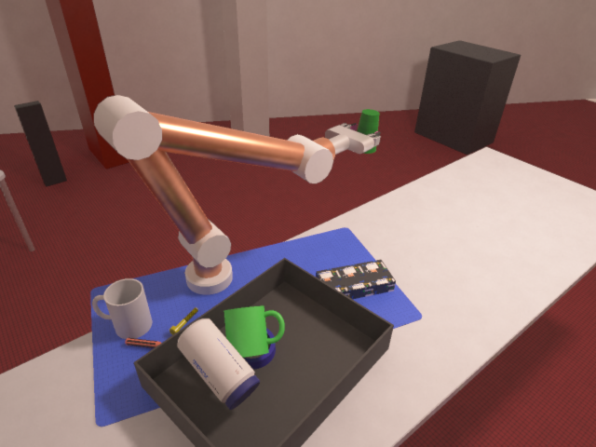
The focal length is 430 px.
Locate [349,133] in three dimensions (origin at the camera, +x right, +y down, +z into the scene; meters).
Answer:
(0.133, -0.232, 1.110)

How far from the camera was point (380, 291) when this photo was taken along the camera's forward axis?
1.028m

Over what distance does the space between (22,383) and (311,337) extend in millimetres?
572

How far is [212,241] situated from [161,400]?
1.102 ft

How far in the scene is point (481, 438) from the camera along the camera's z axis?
1.504 m

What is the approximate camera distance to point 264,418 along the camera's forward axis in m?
0.771

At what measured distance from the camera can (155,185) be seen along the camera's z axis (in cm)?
81.1

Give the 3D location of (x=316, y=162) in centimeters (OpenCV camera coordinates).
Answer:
(4.1, -13.7, 96.7)

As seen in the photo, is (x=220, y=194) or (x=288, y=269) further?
(x=220, y=194)

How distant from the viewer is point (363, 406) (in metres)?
0.800

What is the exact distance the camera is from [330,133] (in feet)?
3.691

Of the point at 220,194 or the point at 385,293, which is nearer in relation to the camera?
the point at 385,293

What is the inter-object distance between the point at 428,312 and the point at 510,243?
0.390 metres

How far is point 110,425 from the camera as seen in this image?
0.760m

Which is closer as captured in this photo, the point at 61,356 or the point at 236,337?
the point at 236,337

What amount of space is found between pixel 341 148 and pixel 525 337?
1359 mm

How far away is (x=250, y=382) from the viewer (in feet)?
2.357
